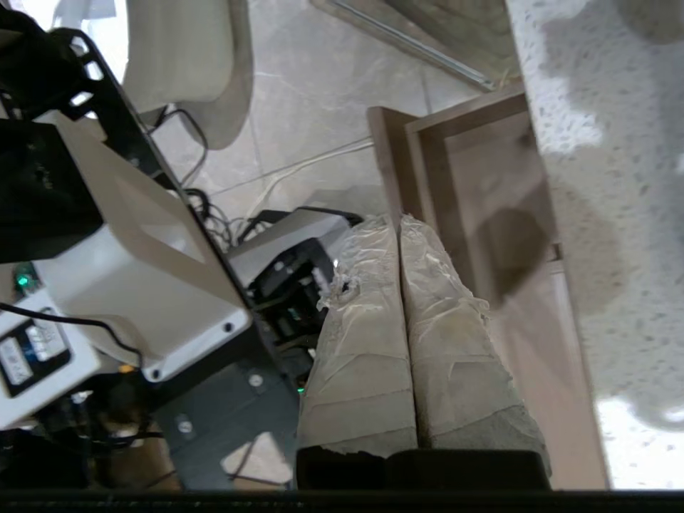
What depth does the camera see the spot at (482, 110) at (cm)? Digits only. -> 72.4
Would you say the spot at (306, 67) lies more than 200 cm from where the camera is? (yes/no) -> No
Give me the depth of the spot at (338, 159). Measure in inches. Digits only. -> 50.9
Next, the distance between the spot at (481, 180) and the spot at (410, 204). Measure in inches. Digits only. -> 7.0
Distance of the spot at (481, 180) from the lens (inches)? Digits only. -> 33.2
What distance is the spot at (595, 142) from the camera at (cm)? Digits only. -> 25.5
